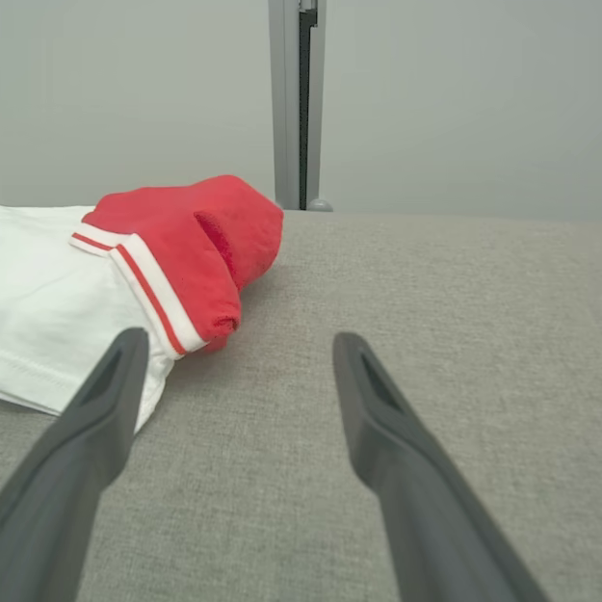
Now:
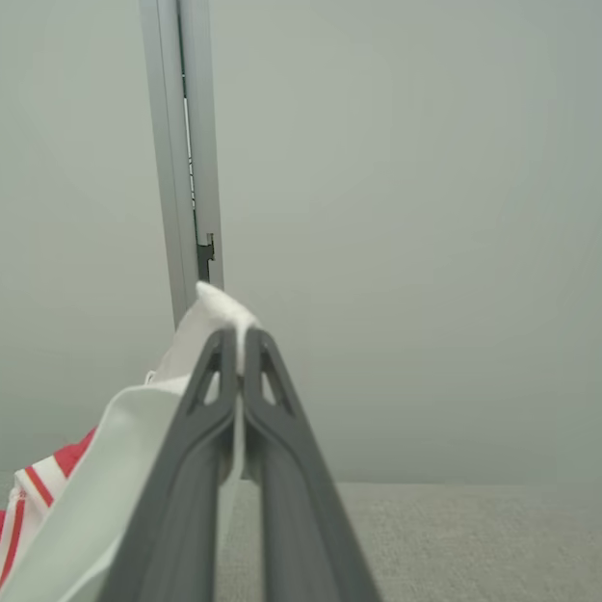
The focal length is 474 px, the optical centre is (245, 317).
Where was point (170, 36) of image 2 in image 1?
out of view
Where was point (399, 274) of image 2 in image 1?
[498, 35]
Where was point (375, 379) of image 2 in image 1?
[456, 155]
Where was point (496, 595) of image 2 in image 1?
[572, 255]
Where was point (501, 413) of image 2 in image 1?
[579, 194]
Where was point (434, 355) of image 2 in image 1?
[521, 129]
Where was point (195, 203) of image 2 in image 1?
out of view
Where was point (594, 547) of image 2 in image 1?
out of view
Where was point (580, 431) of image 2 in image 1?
out of view
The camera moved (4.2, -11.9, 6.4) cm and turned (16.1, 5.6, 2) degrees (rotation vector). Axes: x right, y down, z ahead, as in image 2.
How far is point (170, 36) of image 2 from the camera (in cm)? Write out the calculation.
Same point in image 1: out of view, so can't triangulate
Estimated depth ≈ 51.1 cm
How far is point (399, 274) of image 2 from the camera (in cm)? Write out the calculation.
Same point in image 1: (498, 35)
Lens distortion: too large to triangulate
Estimated depth ≈ 56.8 cm
